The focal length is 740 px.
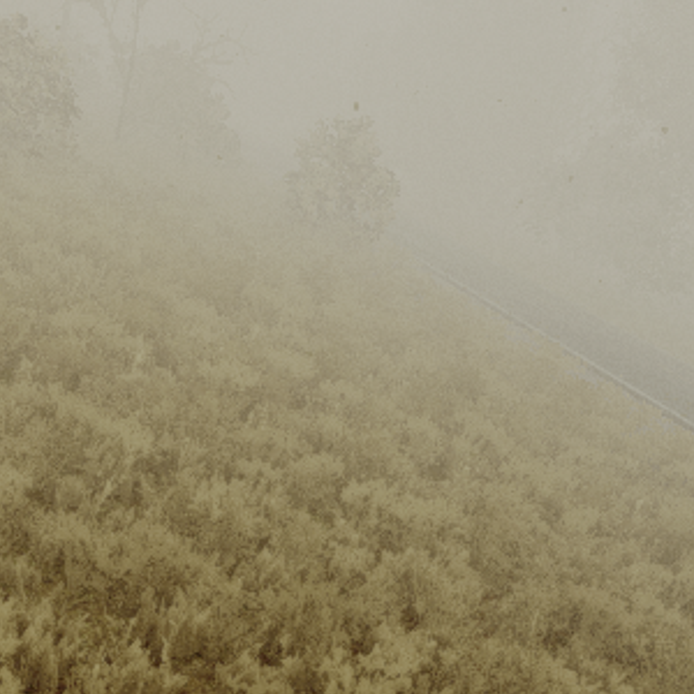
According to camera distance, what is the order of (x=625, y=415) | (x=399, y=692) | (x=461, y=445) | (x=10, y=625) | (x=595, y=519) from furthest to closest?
(x=625, y=415)
(x=461, y=445)
(x=595, y=519)
(x=399, y=692)
(x=10, y=625)

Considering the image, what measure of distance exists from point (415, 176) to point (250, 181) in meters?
24.2

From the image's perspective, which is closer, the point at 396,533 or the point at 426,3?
the point at 396,533

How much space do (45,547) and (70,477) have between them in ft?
2.45

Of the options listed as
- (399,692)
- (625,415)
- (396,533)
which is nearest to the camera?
(399,692)

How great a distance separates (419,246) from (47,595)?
2185 cm

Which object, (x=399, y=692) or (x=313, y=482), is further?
(x=313, y=482)

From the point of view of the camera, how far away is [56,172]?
1462 cm

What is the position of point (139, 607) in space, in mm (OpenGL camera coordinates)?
(-1386, -1760, -4846)

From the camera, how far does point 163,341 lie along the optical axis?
9.05m

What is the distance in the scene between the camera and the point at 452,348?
1370 centimetres

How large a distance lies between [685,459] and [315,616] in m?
8.50

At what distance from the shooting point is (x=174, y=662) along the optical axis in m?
4.58

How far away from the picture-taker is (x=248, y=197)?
21783 millimetres

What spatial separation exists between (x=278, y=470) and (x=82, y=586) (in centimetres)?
215

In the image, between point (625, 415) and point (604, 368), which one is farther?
point (604, 368)

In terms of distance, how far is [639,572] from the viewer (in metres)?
7.31

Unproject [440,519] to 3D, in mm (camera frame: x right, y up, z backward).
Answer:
(866, -1606, -6662)

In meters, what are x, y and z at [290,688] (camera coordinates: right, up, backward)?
(-0.35, -2.11, -4.38)

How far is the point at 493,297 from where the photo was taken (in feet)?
69.5

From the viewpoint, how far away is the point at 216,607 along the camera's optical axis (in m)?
4.68
